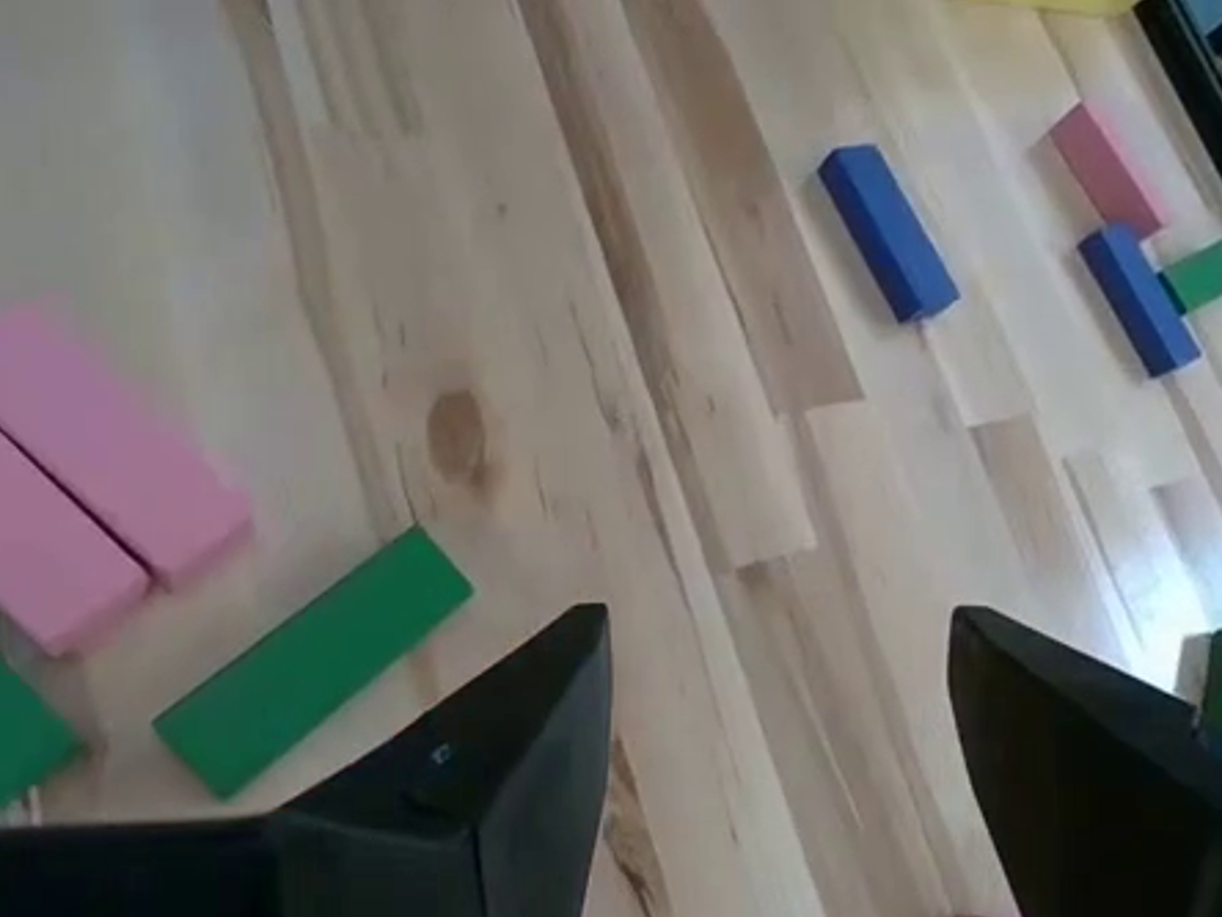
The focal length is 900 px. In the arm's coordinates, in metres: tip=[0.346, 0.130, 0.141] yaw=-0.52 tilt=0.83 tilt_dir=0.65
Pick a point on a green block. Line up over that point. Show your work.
Green block: pixel (246, 717)
Where the gripper would land: (539, 754)
Offset right in the image ≈ -0.071 m
Offset up in the image ≈ 0.003 m
Image right, in the arm's axes = (cos(yaw), sin(yaw)) = (cos(-0.52), sin(-0.52)) = (0.868, -0.497)
Image up, in the arm's axes = (-sin(yaw), cos(yaw)) = (0.497, 0.868)
Move = offset right · image right + offset up · image up = -0.071 · (0.868, -0.497) + 0.003 · (0.497, 0.868) = (-0.060, 0.038) m
Goal = tip + move = (0.346, 0.130) + (-0.060, 0.038) = (0.286, 0.168) m
Length of the move = √((-0.060)² + 0.038²) = 0.071 m
Lined up to begin with (within 0.02 m)? 0.071 ≥ 0.02, so no
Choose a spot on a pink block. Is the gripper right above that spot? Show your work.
Pink block: pixel (15, 362)
Where the gripper would land: (539, 754)
Offset right in the image ≈ -0.134 m
Offset up in the image ≈ 0.079 m
Image right, in the arm's axes = (cos(yaw), sin(yaw)) = (cos(-0.52), sin(-0.52)) = (0.868, -0.497)
Image up, in the arm's axes = (-sin(yaw), cos(yaw)) = (0.497, 0.868)
Move = offset right · image right + offset up · image up = -0.134 · (0.868, -0.497) + 0.079 · (0.497, 0.868) = (-0.077, 0.135) m
Goal = tip + move = (0.346, 0.130) + (-0.077, 0.135) = (0.269, 0.265) m
Length of the move = √((-0.077)² + 0.135²) = 0.155 m
Lined up (within 0.02 m)? 0.155 ≥ 0.02, so no
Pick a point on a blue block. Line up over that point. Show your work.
Blue block: pixel (906, 265)
Where the gripper would land: (539, 754)
Offset right in the image ≈ 0.127 m
Offset up in the image ≈ 0.190 m
Image right, in the arm's axes = (cos(yaw), sin(yaw)) = (cos(-0.52), sin(-0.52)) = (0.868, -0.497)
Image up, in the arm's axes = (-sin(yaw), cos(yaw)) = (0.497, 0.868)
Move = offset right · image right + offset up · image up = 0.127 · (0.868, -0.497) + 0.190 · (0.497, 0.868) = (0.205, 0.102) m
Goal = tip + move = (0.346, 0.130) + (0.205, 0.102) = (0.551, 0.232) m
Length of the move = √(0.205² + 0.102²) = 0.229 m
Lined up to begin with (within 0.02 m)? 0.229 ≥ 0.02, so no
